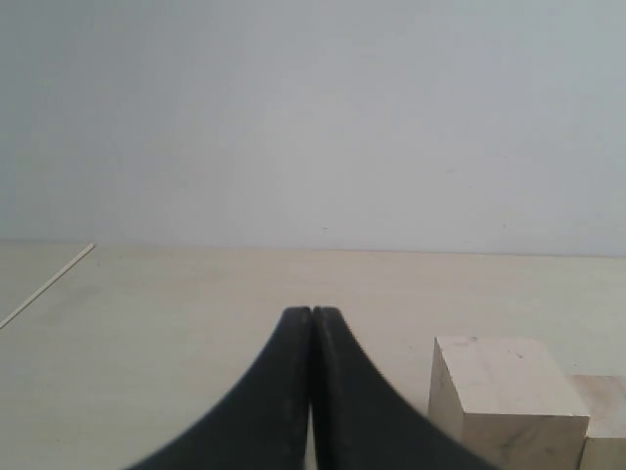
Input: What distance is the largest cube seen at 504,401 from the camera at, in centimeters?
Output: 29.5 cm
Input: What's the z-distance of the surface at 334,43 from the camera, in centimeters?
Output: 59.7 cm
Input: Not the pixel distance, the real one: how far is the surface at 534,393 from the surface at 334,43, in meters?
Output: 0.450 m
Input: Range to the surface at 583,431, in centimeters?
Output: 28.9 cm
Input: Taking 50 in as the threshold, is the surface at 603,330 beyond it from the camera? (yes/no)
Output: no
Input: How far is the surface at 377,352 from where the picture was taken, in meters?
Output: 0.476 m
